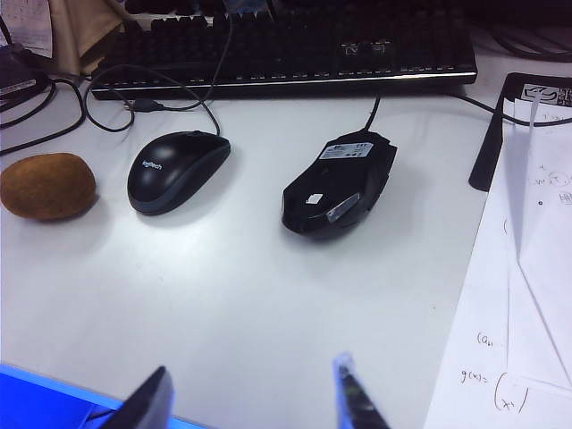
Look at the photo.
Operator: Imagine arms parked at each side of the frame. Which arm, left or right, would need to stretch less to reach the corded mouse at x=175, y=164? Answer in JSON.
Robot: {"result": "left"}
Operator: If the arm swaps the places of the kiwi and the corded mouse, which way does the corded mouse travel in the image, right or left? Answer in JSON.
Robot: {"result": "left"}
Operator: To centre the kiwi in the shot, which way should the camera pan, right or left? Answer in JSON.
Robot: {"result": "left"}
